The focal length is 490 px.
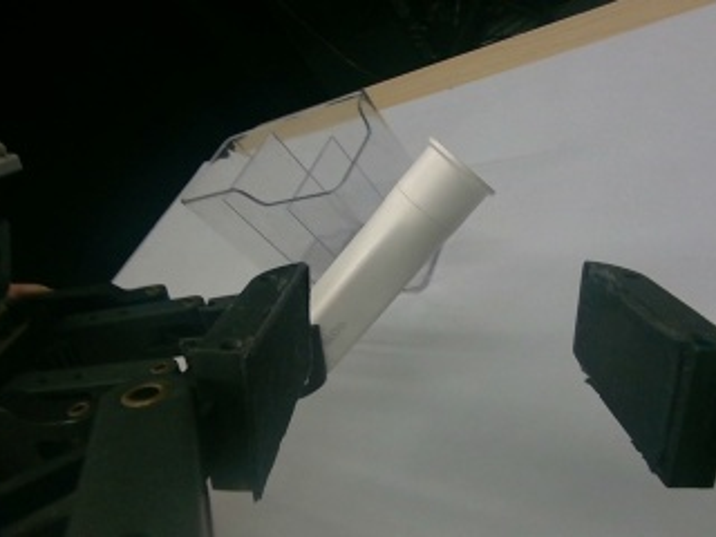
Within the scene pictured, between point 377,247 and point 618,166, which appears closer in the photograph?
point 377,247

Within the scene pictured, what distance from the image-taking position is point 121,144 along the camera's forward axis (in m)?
1.233

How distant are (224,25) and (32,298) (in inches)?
56.94

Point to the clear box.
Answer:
[298, 189]

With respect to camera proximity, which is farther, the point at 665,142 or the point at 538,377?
the point at 665,142

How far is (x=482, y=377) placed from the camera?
0.225 meters

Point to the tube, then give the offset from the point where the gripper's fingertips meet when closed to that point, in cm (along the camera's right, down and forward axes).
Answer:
(392,249), offset (-0.8, -1.2, 4.1)

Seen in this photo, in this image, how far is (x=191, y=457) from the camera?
5.6 cm

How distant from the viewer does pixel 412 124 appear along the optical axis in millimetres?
418

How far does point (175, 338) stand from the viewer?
188 mm

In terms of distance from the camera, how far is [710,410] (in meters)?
0.064

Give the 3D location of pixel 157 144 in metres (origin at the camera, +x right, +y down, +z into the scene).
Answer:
(-0.507, -0.318, 1.289)

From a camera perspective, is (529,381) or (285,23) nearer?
(529,381)

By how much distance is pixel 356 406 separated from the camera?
263mm

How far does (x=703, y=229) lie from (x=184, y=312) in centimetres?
21.8

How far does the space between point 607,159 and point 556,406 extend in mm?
144

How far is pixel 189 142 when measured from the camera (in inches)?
52.97

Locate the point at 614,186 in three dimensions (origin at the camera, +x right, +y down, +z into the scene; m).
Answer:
(0.134, -0.043, 0.243)

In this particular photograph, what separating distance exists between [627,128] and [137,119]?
1.250 metres
